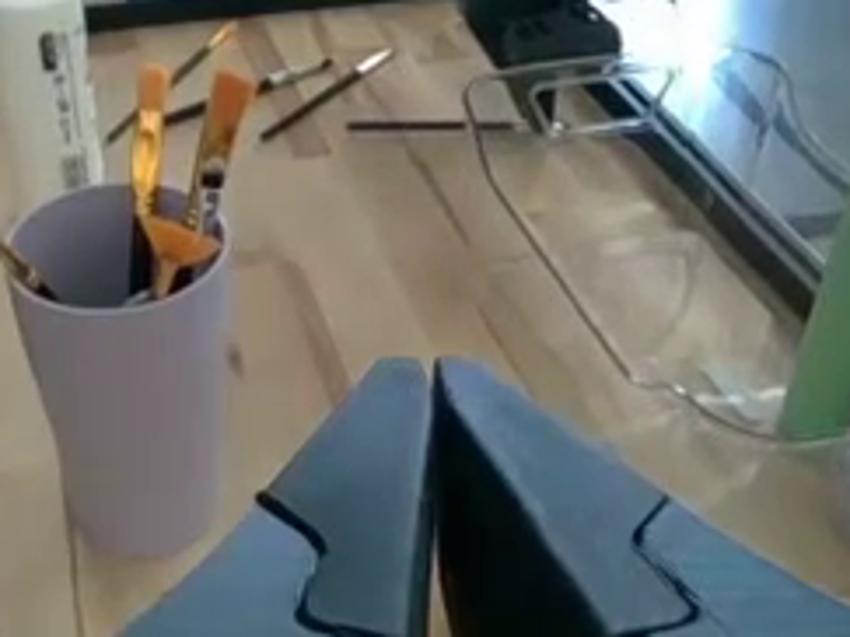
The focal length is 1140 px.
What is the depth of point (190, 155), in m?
0.677
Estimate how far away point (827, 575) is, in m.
0.435
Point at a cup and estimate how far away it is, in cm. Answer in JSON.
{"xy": [127, 358], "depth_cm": 37.8}
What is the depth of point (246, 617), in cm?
6.0
